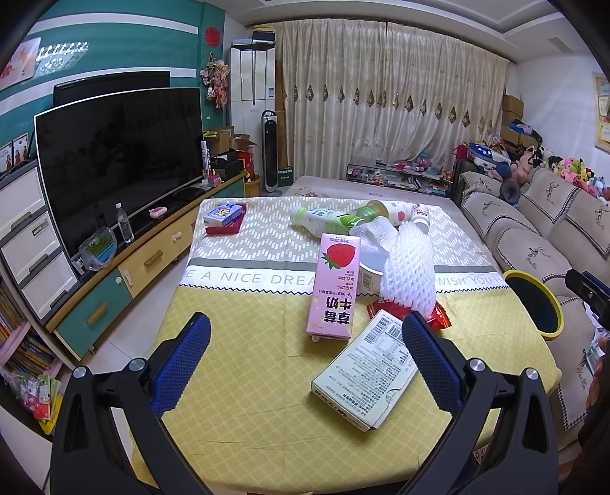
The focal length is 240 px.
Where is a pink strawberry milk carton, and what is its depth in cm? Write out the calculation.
Pixel: (333, 298)
Edge pixels: (313, 286), (356, 292)
Size in pixels = √((356 - 313)² + (292 - 286)²) = 43 px
Physical size ≈ 4.8 cm
Distance from the camera = focal length · physical size / size in pixels = 240 · 4.8 / 43 = 26.8 cm
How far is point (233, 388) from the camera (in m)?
0.205
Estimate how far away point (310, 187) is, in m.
2.350
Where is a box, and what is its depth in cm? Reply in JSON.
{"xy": [367, 379], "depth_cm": 18.8}
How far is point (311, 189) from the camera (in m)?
2.294
